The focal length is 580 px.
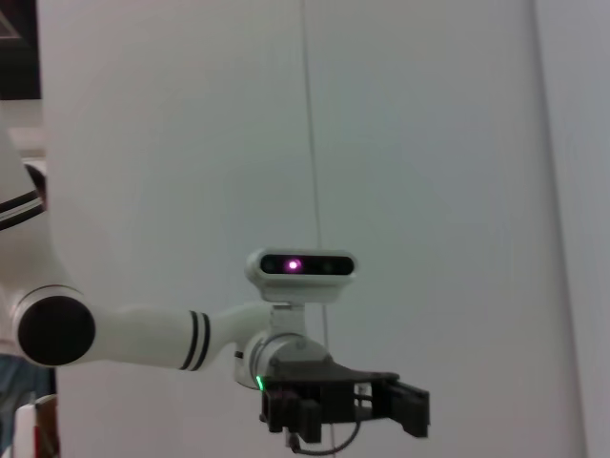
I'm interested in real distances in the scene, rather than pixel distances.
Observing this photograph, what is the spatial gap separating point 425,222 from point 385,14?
0.987 ft

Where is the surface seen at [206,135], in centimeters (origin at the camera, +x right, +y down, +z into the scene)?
(-14.6, -13.1, 79.9)

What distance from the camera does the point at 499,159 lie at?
2.688 ft

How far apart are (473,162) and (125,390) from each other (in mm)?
568

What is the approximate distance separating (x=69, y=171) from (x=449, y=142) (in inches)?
20.63

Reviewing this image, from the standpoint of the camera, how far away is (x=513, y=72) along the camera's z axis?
2.678ft

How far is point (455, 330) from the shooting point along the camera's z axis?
0.816 metres

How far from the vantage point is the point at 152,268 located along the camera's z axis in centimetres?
78.3

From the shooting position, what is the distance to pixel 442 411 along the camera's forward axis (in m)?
0.812

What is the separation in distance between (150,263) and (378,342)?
333mm

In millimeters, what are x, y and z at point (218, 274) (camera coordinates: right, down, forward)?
(-128, 60, 795)

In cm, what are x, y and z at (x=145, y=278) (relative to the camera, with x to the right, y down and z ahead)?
(-22.4, 6.4, 78.1)

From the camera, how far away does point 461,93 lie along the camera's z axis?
32.50 inches

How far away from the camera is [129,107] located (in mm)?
787

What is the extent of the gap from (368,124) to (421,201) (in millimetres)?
134

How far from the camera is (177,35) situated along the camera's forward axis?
798 mm

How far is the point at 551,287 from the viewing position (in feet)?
2.634

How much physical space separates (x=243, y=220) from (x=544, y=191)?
42.0 cm
